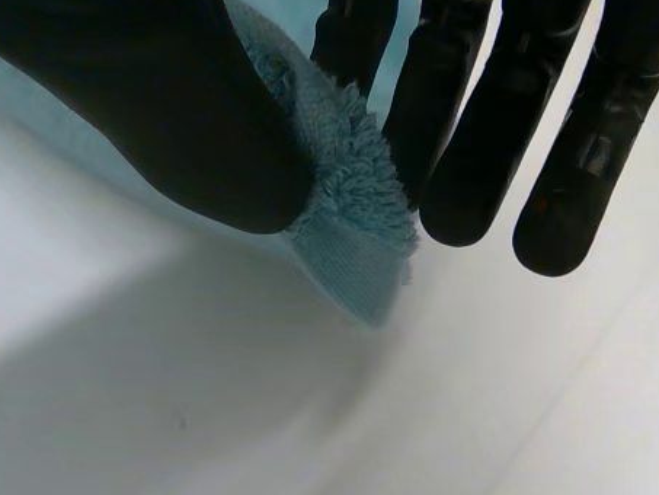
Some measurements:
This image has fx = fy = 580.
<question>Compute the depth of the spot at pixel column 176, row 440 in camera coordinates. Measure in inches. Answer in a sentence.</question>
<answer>Relative to the camera, the spot at pixel column 176, row 440 sits at a depth of 9.4 in.</answer>
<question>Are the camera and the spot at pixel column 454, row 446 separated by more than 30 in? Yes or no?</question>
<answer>no</answer>
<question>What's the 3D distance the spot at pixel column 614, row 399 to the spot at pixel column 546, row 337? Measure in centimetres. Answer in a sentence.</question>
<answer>The real-world distance between the spot at pixel column 614, row 399 and the spot at pixel column 546, row 337 is approximately 7.0 cm.</answer>
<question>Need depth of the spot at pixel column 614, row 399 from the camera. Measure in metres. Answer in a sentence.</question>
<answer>The spot at pixel column 614, row 399 appears at a camera distance of 0.369 m.</answer>
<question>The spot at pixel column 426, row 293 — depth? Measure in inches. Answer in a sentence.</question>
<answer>The estimated depth of the spot at pixel column 426, row 293 from the camera is 12.7 in.</answer>
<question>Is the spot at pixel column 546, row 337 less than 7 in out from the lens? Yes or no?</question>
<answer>no</answer>
